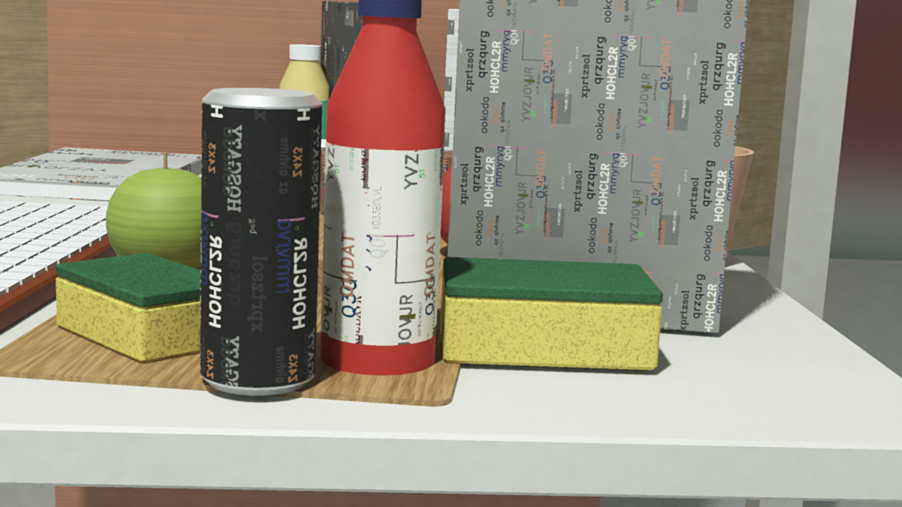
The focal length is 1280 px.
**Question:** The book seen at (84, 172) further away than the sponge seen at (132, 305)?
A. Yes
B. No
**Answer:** A

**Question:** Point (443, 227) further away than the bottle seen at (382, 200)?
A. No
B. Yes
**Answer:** B

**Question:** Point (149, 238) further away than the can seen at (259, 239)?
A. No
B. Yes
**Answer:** B

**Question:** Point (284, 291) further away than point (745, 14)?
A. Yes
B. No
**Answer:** B

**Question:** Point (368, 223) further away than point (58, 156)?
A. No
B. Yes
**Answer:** A

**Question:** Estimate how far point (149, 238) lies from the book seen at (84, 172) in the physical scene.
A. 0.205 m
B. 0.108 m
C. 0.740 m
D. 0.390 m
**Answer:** D

